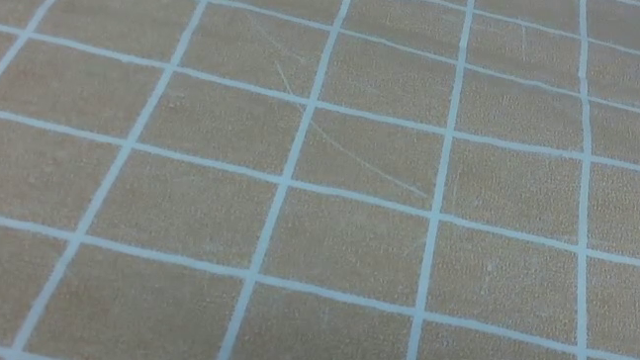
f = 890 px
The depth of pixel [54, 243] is 0.249 m.
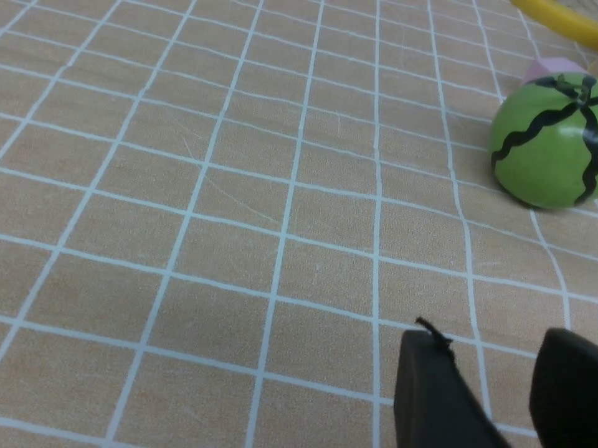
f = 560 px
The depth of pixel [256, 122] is 0.337 m.
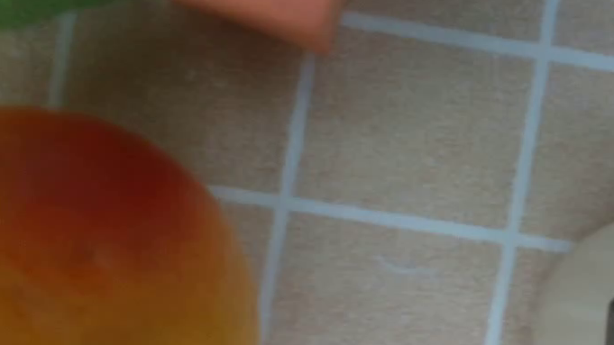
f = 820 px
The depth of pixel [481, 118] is 0.173 m.
